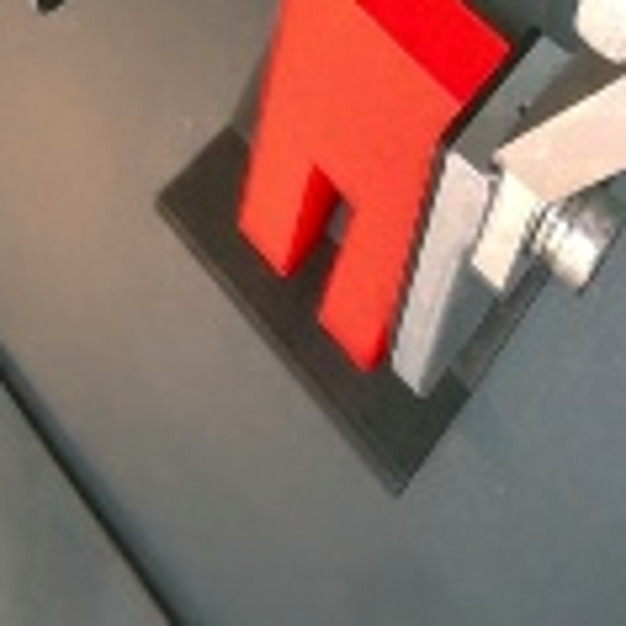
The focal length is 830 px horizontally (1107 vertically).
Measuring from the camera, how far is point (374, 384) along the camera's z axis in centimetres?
29.4

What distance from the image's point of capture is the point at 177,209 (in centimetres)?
30.5

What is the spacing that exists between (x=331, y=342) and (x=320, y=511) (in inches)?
2.55

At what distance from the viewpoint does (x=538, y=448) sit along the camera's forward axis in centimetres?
30.1

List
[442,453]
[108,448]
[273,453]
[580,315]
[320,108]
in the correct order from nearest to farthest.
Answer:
[320,108] → [580,315] → [442,453] → [273,453] → [108,448]

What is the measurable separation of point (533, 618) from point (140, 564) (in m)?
0.169

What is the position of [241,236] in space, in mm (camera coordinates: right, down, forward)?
(-27, -21, 306)

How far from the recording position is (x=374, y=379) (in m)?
0.295

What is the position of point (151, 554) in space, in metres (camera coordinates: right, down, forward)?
(-0.074, 0.082, 0.372)

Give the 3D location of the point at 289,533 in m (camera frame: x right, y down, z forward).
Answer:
(-0.011, 0.068, 0.343)

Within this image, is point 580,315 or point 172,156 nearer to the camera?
point 580,315

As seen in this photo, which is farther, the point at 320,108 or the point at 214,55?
the point at 214,55

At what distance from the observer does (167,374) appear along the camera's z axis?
1.169 ft

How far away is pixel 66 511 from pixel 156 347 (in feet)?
0.239

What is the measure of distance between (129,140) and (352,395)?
0.133m

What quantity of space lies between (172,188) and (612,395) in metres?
0.162

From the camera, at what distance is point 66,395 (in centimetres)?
38.0

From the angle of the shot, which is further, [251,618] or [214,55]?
[251,618]

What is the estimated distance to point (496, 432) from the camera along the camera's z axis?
0.306m

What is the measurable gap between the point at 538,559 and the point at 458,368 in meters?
0.058

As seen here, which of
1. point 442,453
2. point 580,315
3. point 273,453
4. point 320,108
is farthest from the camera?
point 273,453

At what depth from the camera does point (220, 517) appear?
35.5cm

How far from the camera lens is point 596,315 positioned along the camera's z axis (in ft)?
0.948
